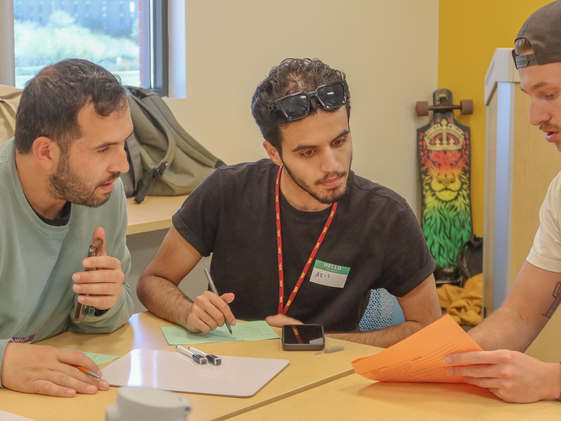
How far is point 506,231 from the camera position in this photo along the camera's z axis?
7.25ft

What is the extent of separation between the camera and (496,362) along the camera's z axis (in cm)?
111

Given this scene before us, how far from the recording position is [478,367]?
1.13m

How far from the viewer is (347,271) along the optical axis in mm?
1772

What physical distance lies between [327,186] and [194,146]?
147 centimetres

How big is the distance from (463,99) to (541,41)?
3374 millimetres

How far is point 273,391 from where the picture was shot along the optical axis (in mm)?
1151

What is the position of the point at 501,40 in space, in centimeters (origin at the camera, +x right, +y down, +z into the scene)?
(154, -118, 438)

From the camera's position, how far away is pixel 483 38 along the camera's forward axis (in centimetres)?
448

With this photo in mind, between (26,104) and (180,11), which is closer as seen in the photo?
(26,104)

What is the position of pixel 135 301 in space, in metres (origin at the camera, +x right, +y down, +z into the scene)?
(-0.72, 0.45, 3.19)

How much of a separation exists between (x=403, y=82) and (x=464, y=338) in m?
3.74

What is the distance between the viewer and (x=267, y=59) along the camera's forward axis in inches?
144

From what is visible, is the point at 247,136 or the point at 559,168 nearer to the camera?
the point at 559,168

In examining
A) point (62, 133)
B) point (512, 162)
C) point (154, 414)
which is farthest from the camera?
point (512, 162)

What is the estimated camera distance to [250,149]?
3655 millimetres

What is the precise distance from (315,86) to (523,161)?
86 centimetres

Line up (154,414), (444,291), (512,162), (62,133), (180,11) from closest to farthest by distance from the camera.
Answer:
1. (154,414)
2. (62,133)
3. (512,162)
4. (180,11)
5. (444,291)

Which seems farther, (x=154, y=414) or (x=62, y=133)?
(x=62, y=133)

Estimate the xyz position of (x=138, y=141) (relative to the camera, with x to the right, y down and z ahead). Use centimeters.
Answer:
(-65, -32, 292)

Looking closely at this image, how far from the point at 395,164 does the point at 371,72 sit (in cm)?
70

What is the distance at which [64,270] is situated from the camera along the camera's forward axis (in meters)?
1.44

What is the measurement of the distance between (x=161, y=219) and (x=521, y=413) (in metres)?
1.59
